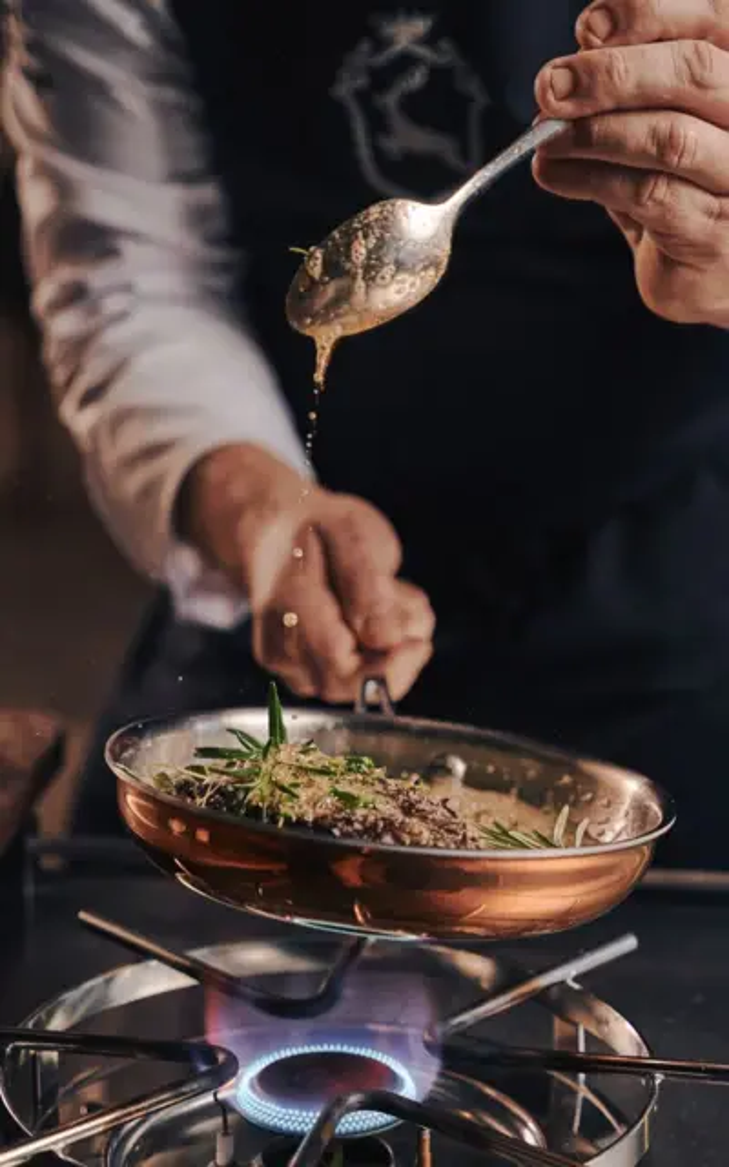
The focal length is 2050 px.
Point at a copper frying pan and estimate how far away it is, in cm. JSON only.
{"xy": [396, 868], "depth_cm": 74.5}
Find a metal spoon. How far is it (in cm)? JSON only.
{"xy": [389, 254], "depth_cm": 89.1}
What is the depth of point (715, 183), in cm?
89.2
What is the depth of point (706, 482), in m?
1.097
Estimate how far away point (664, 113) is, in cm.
86.3
